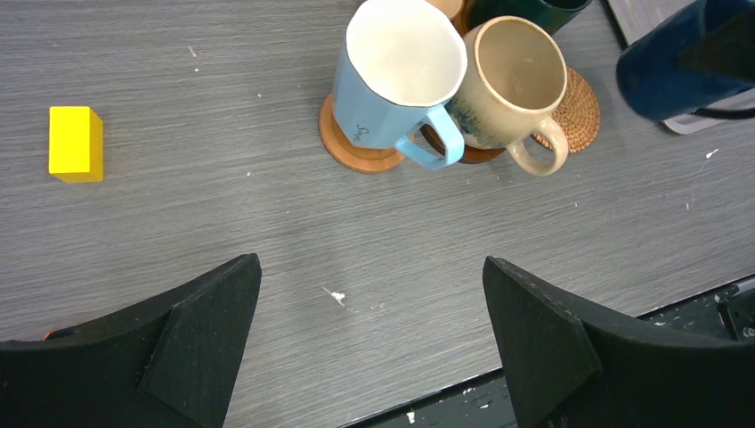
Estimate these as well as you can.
* **the tan coaster near (578, 111) distance from fingertips (mm):** 381
* **the white-blue mug near (401, 60) lateral displacement from the fingertips (mm):** right 20
* **fingers to the white-blue mug near (401, 60) forward along the gripper's pointing direction (mm):** 154
